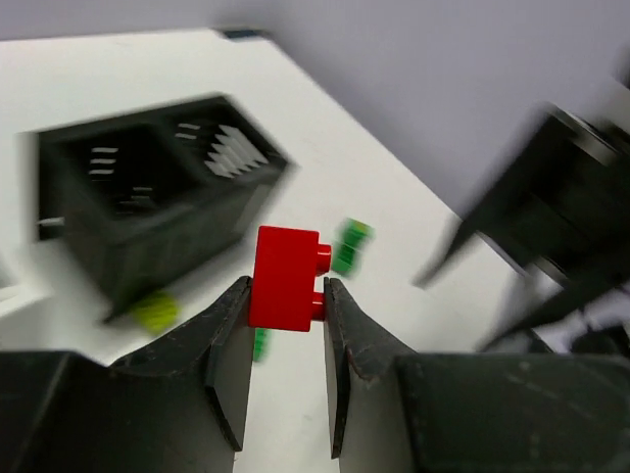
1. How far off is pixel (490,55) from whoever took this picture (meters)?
The estimated depth of pixel (490,55) from the camera is 0.669 m.
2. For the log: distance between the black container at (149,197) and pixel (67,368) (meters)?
Pixel (67,368) lies at a distance from the black container at (149,197) of about 0.371 m.
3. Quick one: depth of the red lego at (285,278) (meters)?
The z-distance from the camera to the red lego at (285,278) is 0.128 m.
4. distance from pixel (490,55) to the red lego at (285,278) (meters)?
A straight line from pixel (490,55) to the red lego at (285,278) would be 0.693 m long.
